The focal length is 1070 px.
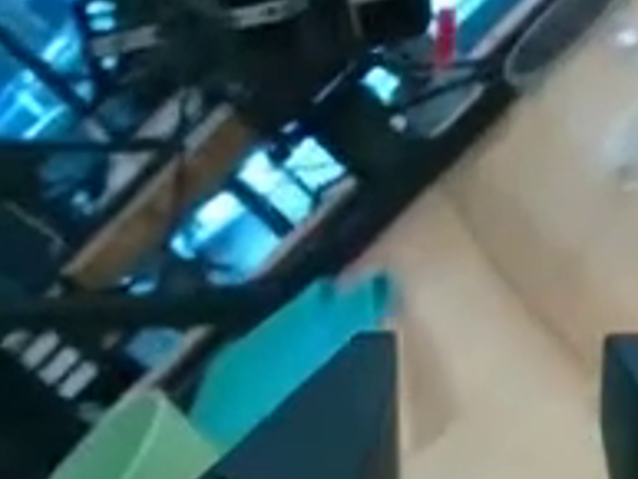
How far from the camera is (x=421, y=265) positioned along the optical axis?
0.667 meters

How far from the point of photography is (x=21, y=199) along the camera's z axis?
235.7cm

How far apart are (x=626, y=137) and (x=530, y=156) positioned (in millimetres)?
94

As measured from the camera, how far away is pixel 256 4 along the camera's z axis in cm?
56.5

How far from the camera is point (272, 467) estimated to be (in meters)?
0.076

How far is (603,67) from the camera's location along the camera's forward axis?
1.785 feet

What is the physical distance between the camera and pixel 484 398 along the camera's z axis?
49.1 cm

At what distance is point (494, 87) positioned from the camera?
74.9cm

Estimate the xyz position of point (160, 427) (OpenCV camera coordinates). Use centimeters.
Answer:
(-5.7, 6.9, 40.5)

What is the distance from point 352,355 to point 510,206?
21.11 inches

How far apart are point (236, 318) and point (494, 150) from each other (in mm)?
220

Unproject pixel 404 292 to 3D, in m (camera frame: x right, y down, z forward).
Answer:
(0.054, 0.032, 0.656)

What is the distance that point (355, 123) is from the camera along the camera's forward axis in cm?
74.7

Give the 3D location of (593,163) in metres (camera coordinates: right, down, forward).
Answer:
(0.150, -0.041, 0.574)

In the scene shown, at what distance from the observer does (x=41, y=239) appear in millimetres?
2208
